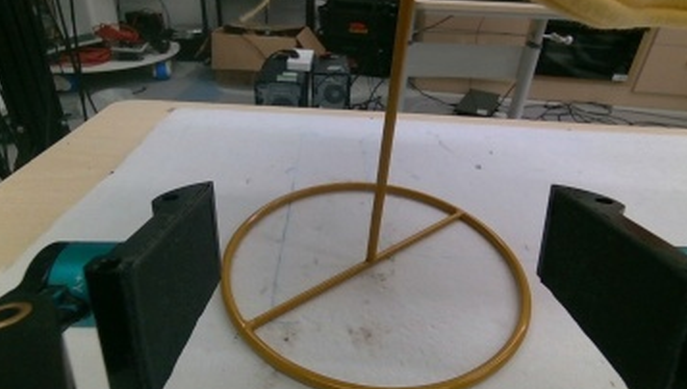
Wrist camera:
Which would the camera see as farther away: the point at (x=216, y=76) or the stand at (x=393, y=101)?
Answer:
the point at (x=216, y=76)
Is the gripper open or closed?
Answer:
The gripper is open.
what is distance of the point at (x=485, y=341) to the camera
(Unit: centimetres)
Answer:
approx. 19.1 cm
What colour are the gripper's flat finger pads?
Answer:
The finger pads are black.
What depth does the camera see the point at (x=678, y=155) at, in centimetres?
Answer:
approx. 39.0 cm
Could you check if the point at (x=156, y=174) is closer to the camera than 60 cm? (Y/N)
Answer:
Y
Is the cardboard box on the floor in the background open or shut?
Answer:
The cardboard box is open.
